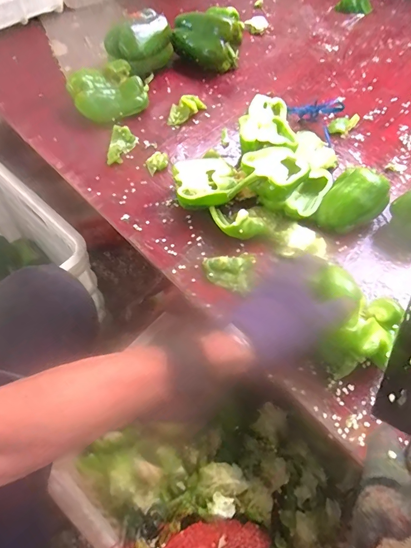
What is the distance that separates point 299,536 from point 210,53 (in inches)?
31.32

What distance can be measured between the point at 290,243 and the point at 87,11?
788mm

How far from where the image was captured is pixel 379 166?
54.5cm

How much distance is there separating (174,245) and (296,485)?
353 millimetres

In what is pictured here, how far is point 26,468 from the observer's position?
23.1cm

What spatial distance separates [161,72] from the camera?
685 millimetres

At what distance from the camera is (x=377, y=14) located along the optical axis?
0.835m

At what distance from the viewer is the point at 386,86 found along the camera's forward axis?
0.673m

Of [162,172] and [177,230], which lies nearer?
[177,230]

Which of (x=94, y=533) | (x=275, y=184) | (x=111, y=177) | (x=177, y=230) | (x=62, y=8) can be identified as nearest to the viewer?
(x=94, y=533)

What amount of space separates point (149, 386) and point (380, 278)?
0.320 metres

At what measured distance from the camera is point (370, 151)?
56.6cm

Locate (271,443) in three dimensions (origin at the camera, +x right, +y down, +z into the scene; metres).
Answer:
(0.091, 0.233, 0.486)

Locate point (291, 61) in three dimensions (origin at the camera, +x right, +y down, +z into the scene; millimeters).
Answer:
(175, -431, 722)

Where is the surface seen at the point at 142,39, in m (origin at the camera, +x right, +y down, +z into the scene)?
(-0.111, -0.415, 0.629)

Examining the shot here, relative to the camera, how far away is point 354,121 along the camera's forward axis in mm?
589

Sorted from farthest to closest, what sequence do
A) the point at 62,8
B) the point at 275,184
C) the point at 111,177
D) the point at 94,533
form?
the point at 62,8
the point at 111,177
the point at 275,184
the point at 94,533

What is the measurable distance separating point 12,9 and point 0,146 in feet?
1.281

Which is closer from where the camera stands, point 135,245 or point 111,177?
point 135,245

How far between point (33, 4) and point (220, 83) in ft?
1.463

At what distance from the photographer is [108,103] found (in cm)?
58.9

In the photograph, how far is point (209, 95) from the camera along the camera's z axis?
0.662 metres

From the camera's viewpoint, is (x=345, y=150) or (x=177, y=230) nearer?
(x=177, y=230)
